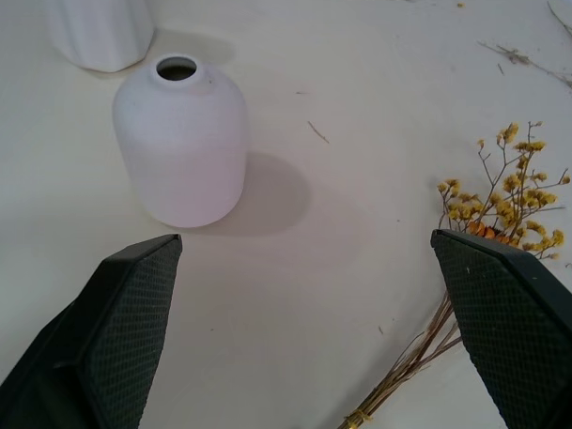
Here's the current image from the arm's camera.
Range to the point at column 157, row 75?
6.9 inches
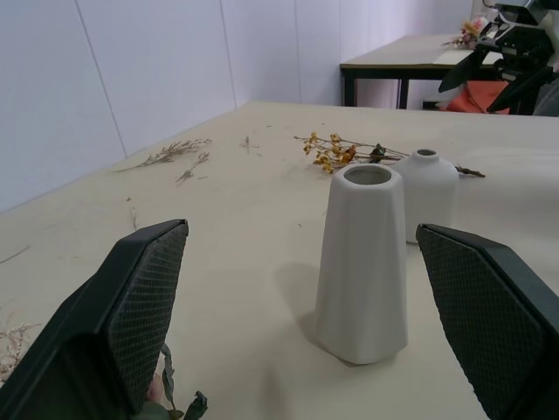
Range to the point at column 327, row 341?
9.2 inches
